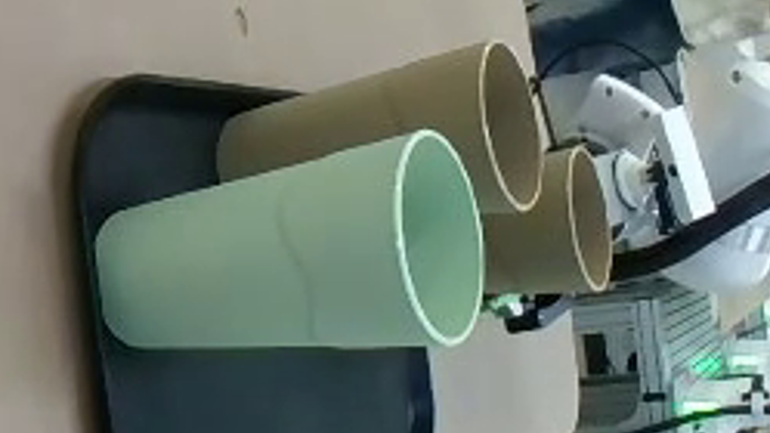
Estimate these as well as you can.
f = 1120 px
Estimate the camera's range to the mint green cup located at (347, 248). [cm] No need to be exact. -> ~42 cm
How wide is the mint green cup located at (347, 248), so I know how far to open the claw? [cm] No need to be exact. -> ~7 cm
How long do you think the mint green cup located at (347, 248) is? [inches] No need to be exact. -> ~7 in
